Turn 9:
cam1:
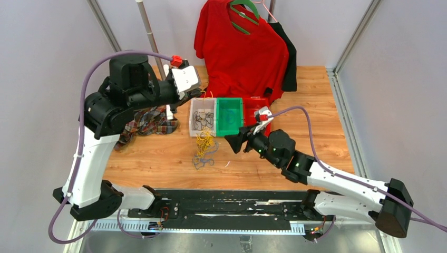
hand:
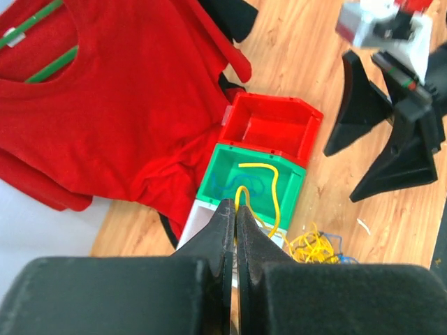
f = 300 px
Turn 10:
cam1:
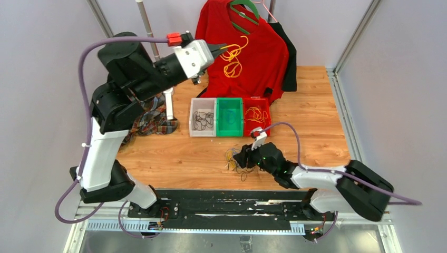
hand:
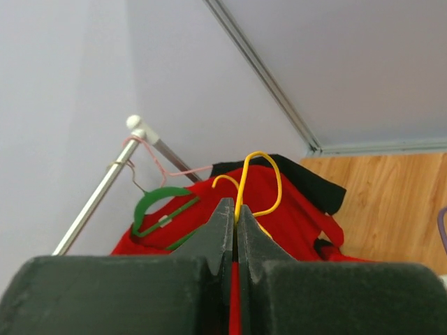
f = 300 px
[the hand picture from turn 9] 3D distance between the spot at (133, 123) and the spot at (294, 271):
24.3in
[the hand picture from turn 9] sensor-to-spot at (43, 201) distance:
24.9in
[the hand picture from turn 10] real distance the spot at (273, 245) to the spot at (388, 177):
32.7in
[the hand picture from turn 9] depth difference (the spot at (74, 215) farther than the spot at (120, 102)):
6.0in
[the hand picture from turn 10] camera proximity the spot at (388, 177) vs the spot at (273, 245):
The spot at (273, 245)
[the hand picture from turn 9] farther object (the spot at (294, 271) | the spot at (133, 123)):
The spot at (133, 123)
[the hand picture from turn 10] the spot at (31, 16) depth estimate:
22.7in
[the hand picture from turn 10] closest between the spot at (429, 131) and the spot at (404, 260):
The spot at (404, 260)
